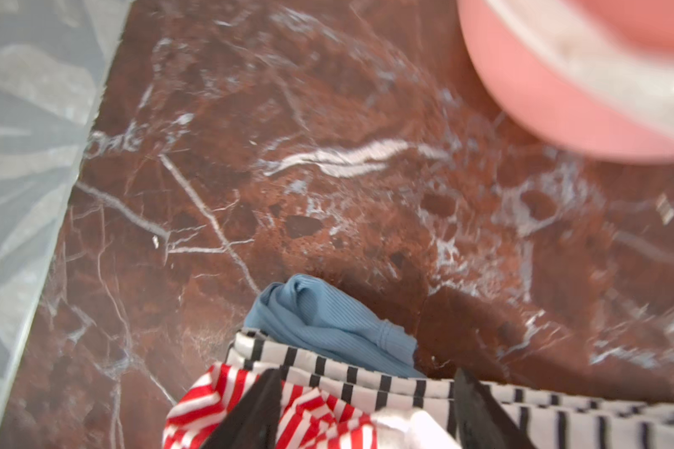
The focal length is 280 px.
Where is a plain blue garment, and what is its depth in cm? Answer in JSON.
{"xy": [325, 318], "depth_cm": 16.4}
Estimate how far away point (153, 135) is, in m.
0.224
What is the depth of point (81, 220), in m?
0.237
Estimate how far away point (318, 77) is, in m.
0.194
